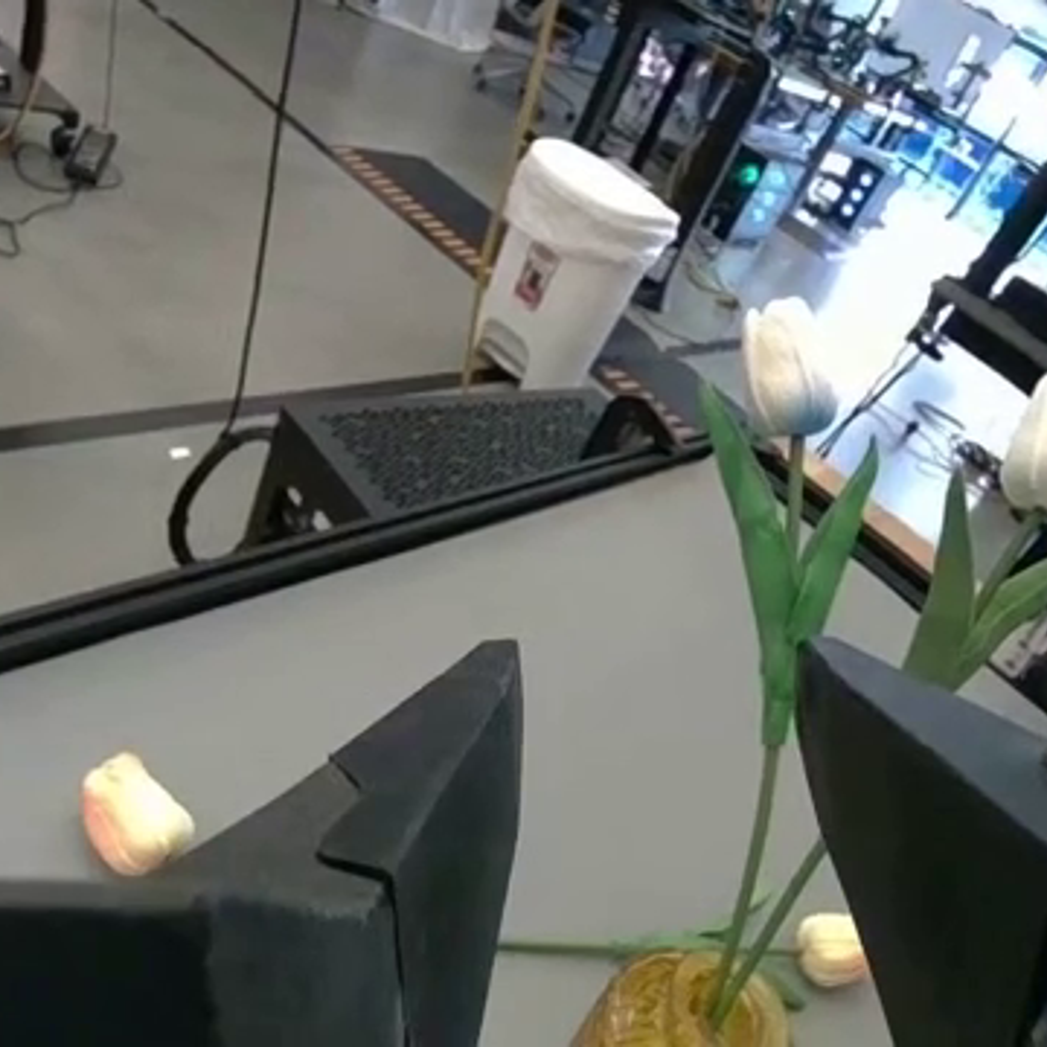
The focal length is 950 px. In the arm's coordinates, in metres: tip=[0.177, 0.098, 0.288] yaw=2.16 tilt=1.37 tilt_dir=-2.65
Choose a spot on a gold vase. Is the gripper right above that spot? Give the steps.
Gold vase: at (679, 1001)
Going straight down, the gripper lands: below the image
Gap right in the image ≈ 0.125 m
Gap up in the image ≈ 0.103 m
Image right, in the arm's axes = (cos(yaw), sin(yaw)) = (cos(2.16), sin(2.16)) = (-0.556, 0.831)
Image up, in the arm's axes = (-sin(yaw), cos(yaw)) = (-0.831, -0.556)
Move = gap right × image right + gap up × image up = 0.125 × (-0.556, 0.831) + 0.103 × (-0.831, -0.556) = (-0.155, 0.047) m
New position = tip + move = (0.177, 0.098) + (-0.155, 0.047) = (0.022, 0.145) m
Length of the move = √((-0.155)² + 0.047²) = 0.162 m
Lined up (within 0.02 m)? 0.162 ≥ 0.02, so no
